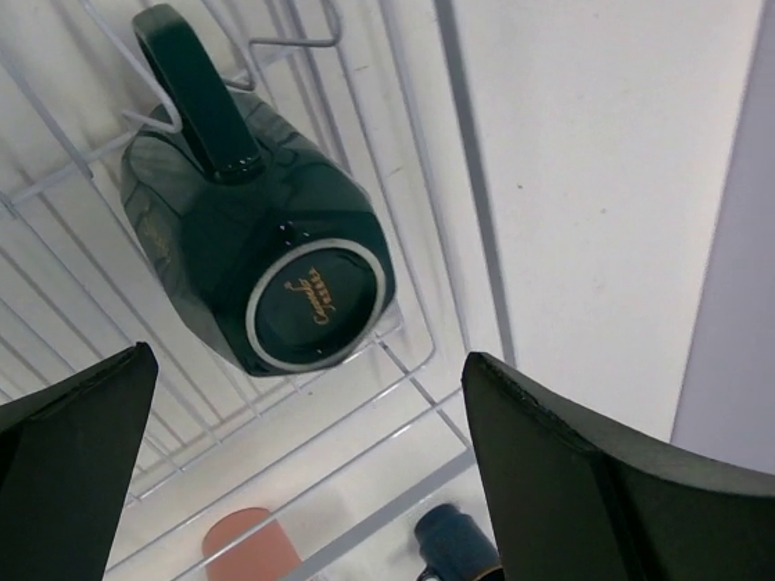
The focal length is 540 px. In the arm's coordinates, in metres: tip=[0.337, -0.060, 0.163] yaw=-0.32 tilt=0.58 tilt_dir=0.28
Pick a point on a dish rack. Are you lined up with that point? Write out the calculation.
Dish rack: at (13, 298)
Where the gripper would land: (279, 323)
Offset right in the image ≈ -0.083 m
Offset up in the image ≈ -0.046 m, ignoring height (the point only appears above the landing spot because of the viewpoint)
Image right, in the arm's axes = (cos(yaw), sin(yaw)) = (cos(-0.32), sin(-0.32)) = (0.949, -0.315)
Image up, in the arm's axes = (-sin(yaw), cos(yaw)) = (0.315, 0.949)
Move = offset right × image right + offset up × image up = -0.083 × (0.949, -0.315) + (-0.046) × (0.315, 0.949) = (-0.093, -0.018) m
Goal = tip + move = (0.337, -0.060) + (-0.093, -0.018) = (0.244, -0.078) m
Length of the move = √((-0.093)² + (-0.018)²) = 0.095 m
Lined up (within 0.02 m)? 0.095 ≥ 0.02, so no
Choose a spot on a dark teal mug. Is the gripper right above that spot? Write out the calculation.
Dark teal mug: at (265, 244)
Where the gripper would land: (279, 323)
Offset right in the image ≈ -0.002 m
Offset up in the image ≈ 0.026 m
Image right, in the arm's axes = (cos(yaw), sin(yaw)) = (cos(-0.32), sin(-0.32)) = (0.949, -0.315)
Image up, in the arm's axes = (-sin(yaw), cos(yaw)) = (0.315, 0.949)
Move = offset right × image right + offset up × image up = -0.002 × (0.949, -0.315) + 0.026 × (0.315, 0.949) = (0.006, 0.025) m
Goal = tip + move = (0.337, -0.060) + (0.006, 0.025) = (0.343, -0.035) m
Length of the move = √(0.006² + 0.025²) = 0.026 m
Lined up (within 0.02 m)? 0.026 ≥ 0.02, so no
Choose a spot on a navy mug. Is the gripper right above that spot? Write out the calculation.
Navy mug: at (462, 559)
Where the gripper would land: (279, 323)
Offset right in the image ≈ 0.195 m
Offset up in the image ≈ -0.373 m
Image right, in the arm's axes = (cos(yaw), sin(yaw)) = (cos(-0.32), sin(-0.32)) = (0.949, -0.315)
Image up, in the arm's axes = (-sin(yaw), cos(yaw)) = (0.315, 0.949)
Move = offset right × image right + offset up × image up = 0.195 × (0.949, -0.315) + (-0.373) × (0.315, 0.949) = (0.068, -0.415) m
Goal = tip + move = (0.337, -0.060) + (0.068, -0.415) = (0.405, -0.475) m
Length of the move = √(0.068² + (-0.415)²) = 0.421 m
Lined up (within 0.02 m)? 0.421 ≥ 0.02, so no
